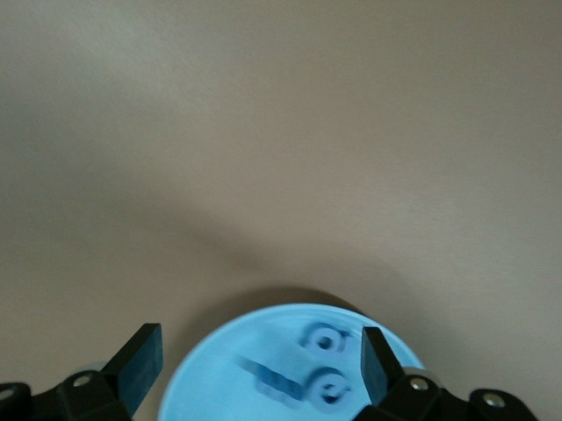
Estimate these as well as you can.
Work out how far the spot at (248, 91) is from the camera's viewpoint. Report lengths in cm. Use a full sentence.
In this image, the depth of the spot at (248, 91) is roughly 23.4cm.
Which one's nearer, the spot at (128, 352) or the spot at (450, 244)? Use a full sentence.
Between the spot at (128, 352) and the spot at (450, 244), the lens is nearest to the spot at (128, 352).
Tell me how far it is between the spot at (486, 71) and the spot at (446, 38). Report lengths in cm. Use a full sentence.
The 3D distance between the spot at (486, 71) and the spot at (446, 38) comes to 3.7cm.
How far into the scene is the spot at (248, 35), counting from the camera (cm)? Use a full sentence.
The distance between the lens and the spot at (248, 35) is 23.0cm.
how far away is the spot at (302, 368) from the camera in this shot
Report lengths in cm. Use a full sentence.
By my estimate, the spot at (302, 368) is 25.3cm from the camera.
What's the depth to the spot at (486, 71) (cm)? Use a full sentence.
The spot at (486, 71) appears at a camera distance of 24.0cm.
